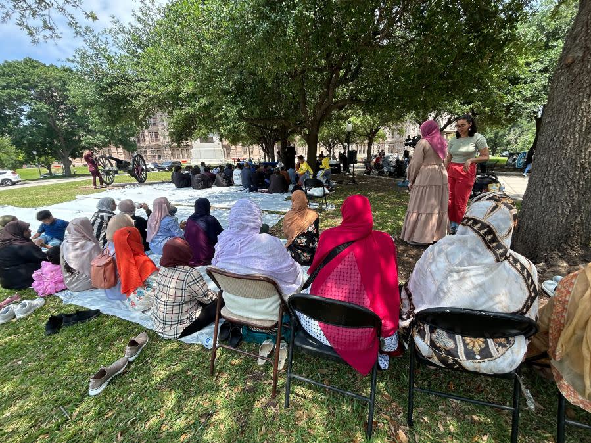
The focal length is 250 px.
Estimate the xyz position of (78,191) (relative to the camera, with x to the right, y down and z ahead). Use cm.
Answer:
(-1125, -155, 1280)

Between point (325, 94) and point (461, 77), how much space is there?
15.9 ft

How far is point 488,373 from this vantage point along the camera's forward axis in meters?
1.47

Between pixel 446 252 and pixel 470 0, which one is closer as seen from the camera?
pixel 446 252

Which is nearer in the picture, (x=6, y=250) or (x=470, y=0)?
(x=6, y=250)

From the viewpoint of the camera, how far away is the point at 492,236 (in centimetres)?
145

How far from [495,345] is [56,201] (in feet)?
46.3

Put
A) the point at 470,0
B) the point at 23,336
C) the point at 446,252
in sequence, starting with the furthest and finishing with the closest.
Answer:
1. the point at 470,0
2. the point at 23,336
3. the point at 446,252

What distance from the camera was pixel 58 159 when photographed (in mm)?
31922

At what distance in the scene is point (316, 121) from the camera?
10.9 meters

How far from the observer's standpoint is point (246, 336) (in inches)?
98.1

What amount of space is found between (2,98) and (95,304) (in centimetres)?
4022

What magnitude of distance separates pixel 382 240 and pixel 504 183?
512 inches

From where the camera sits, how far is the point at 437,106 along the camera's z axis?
10.8m

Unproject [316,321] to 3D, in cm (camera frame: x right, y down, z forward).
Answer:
(15, 71, 175)

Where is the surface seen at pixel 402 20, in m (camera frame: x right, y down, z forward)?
(2.97, -5.56, 6.84)

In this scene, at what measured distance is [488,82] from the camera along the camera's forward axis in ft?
28.6

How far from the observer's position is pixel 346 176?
15992 mm

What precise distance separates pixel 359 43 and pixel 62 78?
124ft

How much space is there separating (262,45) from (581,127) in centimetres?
553

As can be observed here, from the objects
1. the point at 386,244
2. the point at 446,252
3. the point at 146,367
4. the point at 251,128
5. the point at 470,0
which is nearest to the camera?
the point at 446,252

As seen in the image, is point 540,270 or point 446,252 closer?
point 446,252

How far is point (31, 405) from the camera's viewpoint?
2014 millimetres
